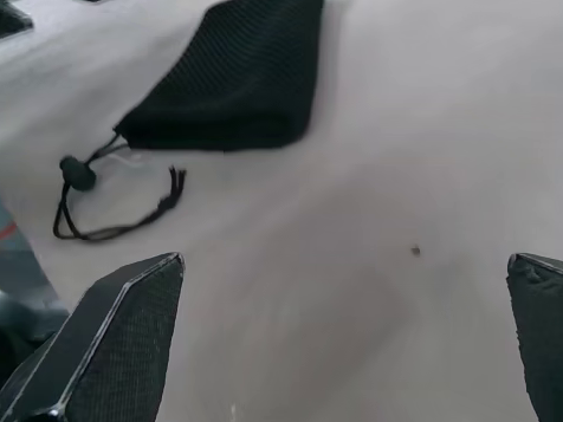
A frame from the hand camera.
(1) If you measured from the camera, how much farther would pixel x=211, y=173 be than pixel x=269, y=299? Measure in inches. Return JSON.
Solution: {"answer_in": 2}
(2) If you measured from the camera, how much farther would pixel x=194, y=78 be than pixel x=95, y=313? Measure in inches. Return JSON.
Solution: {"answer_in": 7}
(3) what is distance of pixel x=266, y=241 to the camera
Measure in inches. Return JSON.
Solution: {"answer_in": 8}
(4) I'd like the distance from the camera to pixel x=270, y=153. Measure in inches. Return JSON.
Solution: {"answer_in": 9}
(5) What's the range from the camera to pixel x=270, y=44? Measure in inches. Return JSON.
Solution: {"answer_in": 10}
